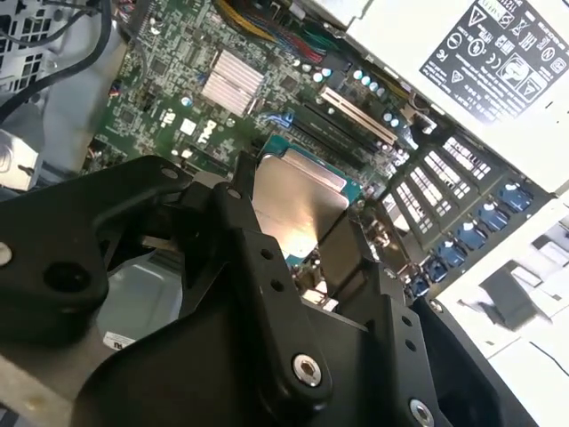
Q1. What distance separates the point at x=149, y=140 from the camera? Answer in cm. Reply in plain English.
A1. It's 35.4 cm away.

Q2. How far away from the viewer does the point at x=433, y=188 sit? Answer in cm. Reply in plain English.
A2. Maybe 31.8 cm.

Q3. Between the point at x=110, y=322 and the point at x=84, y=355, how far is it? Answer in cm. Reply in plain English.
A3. It's about 34.0 cm.

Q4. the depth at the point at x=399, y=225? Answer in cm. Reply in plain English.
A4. Its depth is about 33.7 cm.

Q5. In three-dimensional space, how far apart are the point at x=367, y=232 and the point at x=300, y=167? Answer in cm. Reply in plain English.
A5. Approximately 23.9 cm.

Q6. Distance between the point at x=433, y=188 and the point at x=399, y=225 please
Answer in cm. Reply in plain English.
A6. Best guess: 4.7 cm.

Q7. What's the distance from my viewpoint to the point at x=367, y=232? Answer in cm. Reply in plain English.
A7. Depth: 36.1 cm.

